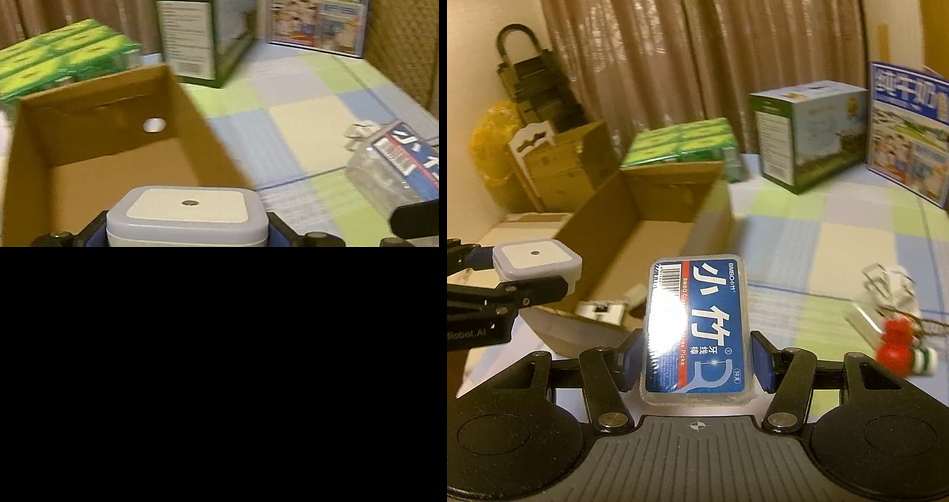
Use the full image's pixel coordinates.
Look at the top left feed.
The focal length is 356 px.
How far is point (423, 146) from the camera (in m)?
0.19
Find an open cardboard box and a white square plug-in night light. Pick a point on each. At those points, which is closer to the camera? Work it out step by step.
Open cardboard box: pixel (86, 162), depth ≈ 51.3 cm
White square plug-in night light: pixel (187, 227), depth ≈ 11.7 cm
Depths: 11.7 < 51.3
Closer to the camera: white square plug-in night light
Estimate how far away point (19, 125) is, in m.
0.40
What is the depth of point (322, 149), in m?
0.51
